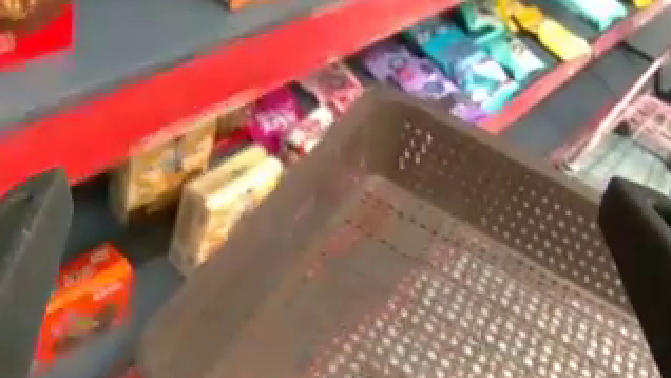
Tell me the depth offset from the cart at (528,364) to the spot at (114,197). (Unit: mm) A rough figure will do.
Roughly 300mm
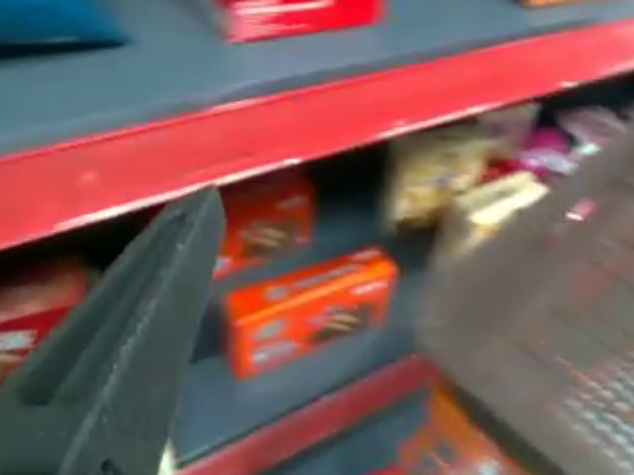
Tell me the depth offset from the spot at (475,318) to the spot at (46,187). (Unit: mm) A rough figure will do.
Roughly -60mm
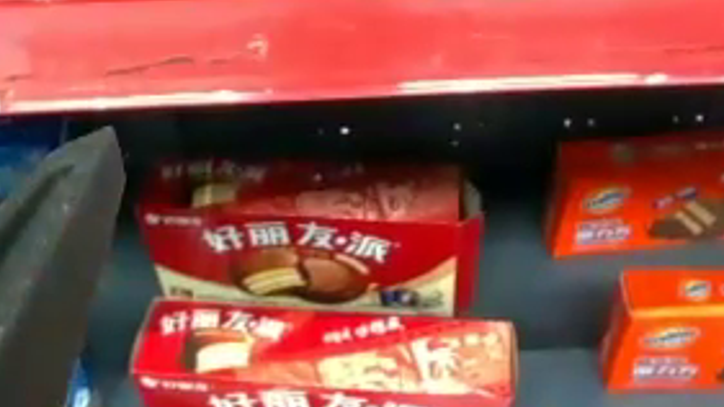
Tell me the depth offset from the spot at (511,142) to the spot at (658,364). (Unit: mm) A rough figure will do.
Roughly -146mm
